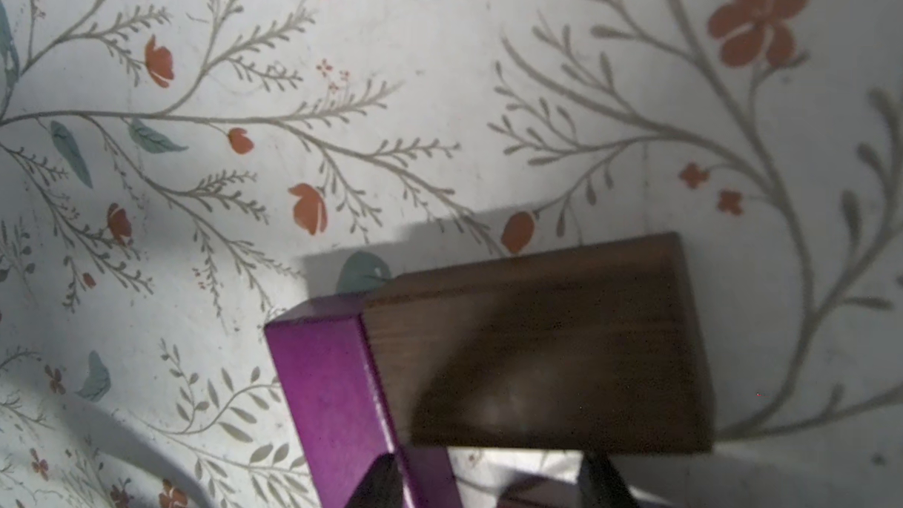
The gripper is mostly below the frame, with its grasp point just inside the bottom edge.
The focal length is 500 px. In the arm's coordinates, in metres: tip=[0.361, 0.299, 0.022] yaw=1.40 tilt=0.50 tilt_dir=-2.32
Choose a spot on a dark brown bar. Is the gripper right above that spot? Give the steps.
Dark brown bar: at (545, 348)
Going straight down, the gripper lands at: (522, 442)
Gap right in the image ~ 0.010 m
Gap up in the image ~ 0.029 m
Image right, in the arm's axes = (cos(yaw), sin(yaw)) = (cos(1.40), sin(1.40)) = (0.170, 0.985)
Image up, in the arm's axes = (-sin(yaw), cos(yaw)) = (-0.985, 0.170)
Move = gap right * image right + gap up * image up = 0.010 * (0.170, 0.985) + 0.029 * (-0.985, 0.170) = (-0.027, 0.015) m
Target = tip + move = (0.361, 0.299) + (-0.027, 0.015) = (0.334, 0.314) m
Distance to move = sqrt((-0.027)**2 + 0.015**2) = 0.031 m
Lined up (within 0.02 m)? 0.031 >= 0.02, so no
